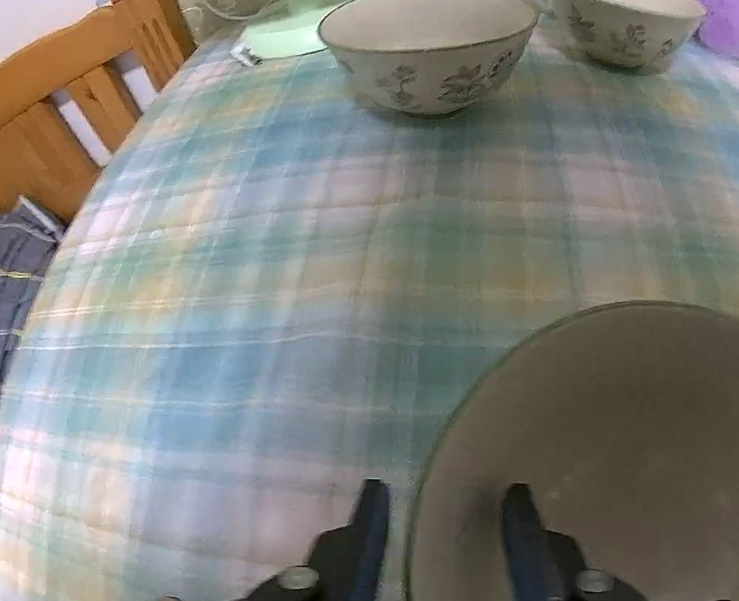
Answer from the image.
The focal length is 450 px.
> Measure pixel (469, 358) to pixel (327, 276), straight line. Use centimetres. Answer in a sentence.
The distance from pixel (469, 358) to pixel (327, 276) is 7.9 cm.
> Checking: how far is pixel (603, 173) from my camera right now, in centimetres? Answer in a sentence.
In camera coordinates, pixel (603, 173) has a depth of 22.3 cm.
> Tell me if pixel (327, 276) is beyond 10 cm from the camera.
Yes.
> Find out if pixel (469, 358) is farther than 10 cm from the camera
Yes.
